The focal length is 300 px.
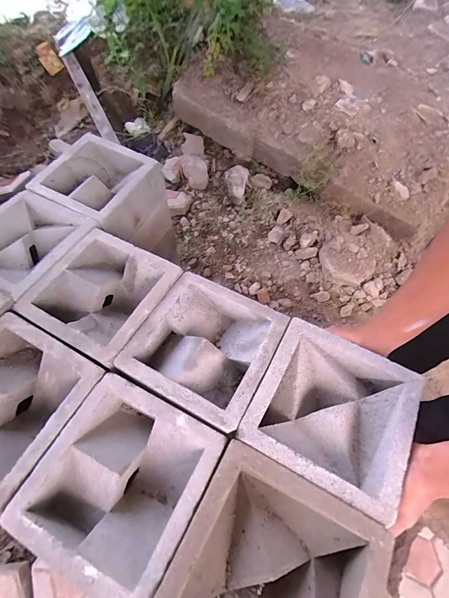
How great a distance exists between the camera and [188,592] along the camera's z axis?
12.48 inches

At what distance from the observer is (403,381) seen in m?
0.431

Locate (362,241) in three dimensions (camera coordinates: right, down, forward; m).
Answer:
(0.546, -0.230, 1.208)

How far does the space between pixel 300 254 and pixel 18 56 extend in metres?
1.428

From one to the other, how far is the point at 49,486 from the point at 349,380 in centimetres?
42.9

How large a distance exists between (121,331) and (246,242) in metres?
0.930

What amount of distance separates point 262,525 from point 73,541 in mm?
217

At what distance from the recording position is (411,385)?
42.4cm

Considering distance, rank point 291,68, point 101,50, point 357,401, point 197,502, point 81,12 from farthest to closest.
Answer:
point 81,12
point 101,50
point 291,68
point 357,401
point 197,502

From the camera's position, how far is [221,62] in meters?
1.260

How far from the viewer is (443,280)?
1.262 ft

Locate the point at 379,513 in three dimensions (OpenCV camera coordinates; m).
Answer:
(0.175, 0.243, 0.345)

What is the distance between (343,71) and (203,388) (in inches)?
59.98

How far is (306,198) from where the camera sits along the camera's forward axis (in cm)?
134.2

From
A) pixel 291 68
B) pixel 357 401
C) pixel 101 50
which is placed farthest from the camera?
pixel 101 50

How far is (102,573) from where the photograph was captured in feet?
1.056

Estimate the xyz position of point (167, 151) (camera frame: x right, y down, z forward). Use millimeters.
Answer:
(-278, -721, 1490)

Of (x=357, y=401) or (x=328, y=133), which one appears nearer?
(x=357, y=401)

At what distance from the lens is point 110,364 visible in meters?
0.444

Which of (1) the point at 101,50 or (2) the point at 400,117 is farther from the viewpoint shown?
(1) the point at 101,50

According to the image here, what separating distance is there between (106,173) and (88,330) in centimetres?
41.8

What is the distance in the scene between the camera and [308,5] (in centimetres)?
182.0

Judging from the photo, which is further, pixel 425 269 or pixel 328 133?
pixel 328 133
